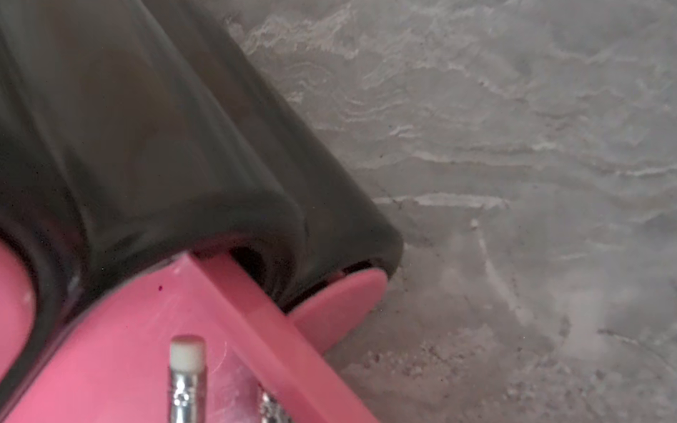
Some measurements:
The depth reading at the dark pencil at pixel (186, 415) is 8.0 cm.
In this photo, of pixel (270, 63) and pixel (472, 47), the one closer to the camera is pixel (472, 47).
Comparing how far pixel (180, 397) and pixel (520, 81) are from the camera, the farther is pixel (520, 81).
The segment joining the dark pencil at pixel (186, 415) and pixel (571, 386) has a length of 11.1 cm.
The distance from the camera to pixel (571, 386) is 15.0 cm.
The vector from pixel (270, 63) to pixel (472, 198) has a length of 9.3 cm.
